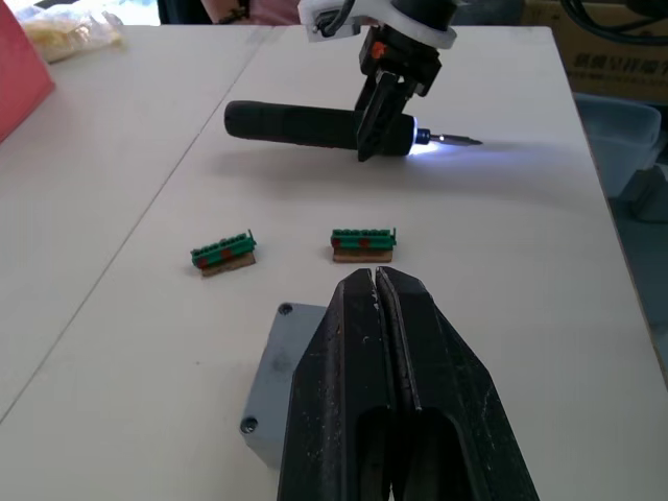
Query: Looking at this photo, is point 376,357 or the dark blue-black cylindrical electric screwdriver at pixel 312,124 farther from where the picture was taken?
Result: the dark blue-black cylindrical electric screwdriver at pixel 312,124
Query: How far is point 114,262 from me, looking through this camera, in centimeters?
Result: approx. 32.3 cm
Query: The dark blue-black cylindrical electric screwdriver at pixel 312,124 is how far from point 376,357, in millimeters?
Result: approx. 316 mm
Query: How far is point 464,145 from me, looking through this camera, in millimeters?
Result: approx. 394 mm
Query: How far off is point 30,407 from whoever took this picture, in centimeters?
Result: approx. 25.0 cm
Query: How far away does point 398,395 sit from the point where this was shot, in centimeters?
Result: approx. 6.3 cm
